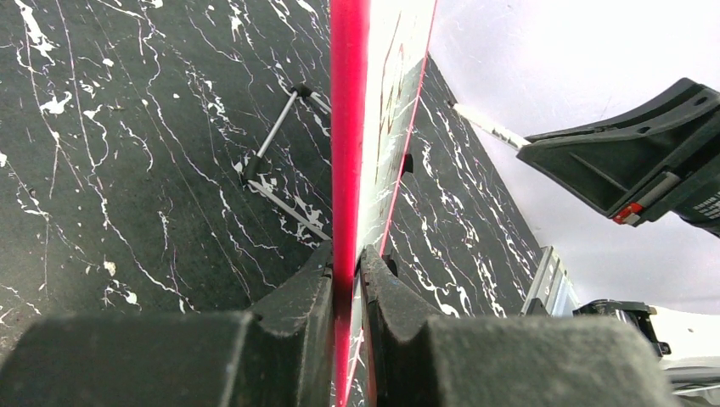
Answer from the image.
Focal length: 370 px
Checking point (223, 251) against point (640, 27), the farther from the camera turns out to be point (640, 27).
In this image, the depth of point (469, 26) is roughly 692 mm.
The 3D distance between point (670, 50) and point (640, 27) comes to 55 mm.
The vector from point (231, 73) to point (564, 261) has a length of 723 mm.
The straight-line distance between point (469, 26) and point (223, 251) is 648 mm.
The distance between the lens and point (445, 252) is 475 mm.
